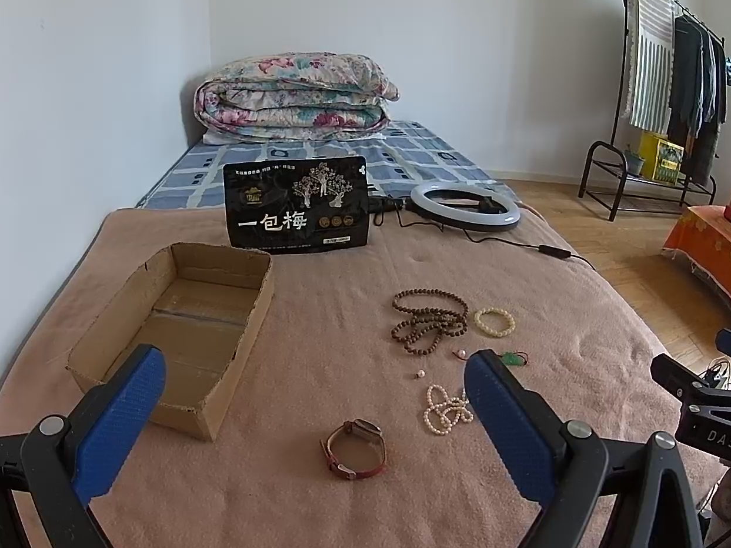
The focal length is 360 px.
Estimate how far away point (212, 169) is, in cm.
105.6
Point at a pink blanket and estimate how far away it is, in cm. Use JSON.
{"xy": [210, 524], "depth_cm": 23.2}
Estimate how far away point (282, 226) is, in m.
0.593
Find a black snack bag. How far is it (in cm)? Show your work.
Pixel: (295, 206)
Endpoints: (226, 209), (367, 202)
Size in pixels = √((367 - 226)² + (209 - 202)²) = 141 px
Physical size ≈ 23.4 cm
Distance from the camera = focal length × physical size / size in pixels = 360 × 23.4 / 141 = 59.7 cm
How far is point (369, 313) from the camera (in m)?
0.476
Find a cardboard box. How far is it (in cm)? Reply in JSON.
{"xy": [193, 301], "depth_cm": 48.0}
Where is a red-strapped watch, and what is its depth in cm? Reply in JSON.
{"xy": [363, 429], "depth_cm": 30.6}
